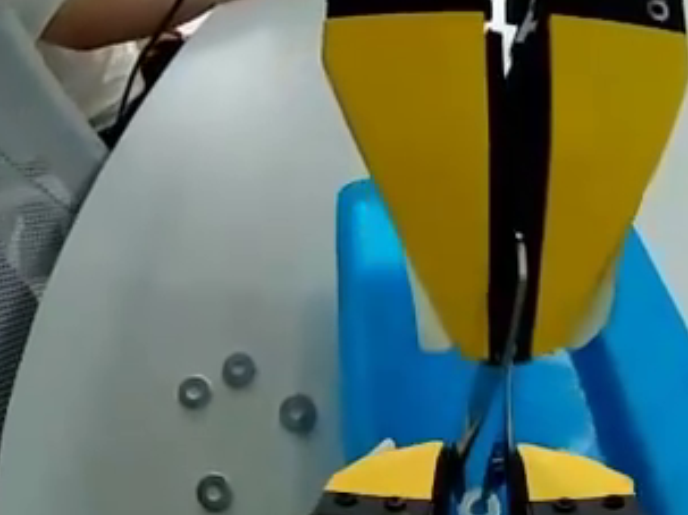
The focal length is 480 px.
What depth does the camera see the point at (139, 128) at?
Looks like 36.0 cm.
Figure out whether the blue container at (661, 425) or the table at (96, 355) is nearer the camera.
The blue container, by the look of it.
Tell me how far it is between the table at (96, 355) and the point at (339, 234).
Somewhere around 14.6 cm.
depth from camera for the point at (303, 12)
49.2 cm from the camera.
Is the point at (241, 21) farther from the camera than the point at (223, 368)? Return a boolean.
True
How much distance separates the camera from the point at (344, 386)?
Approximately 14.8 cm.
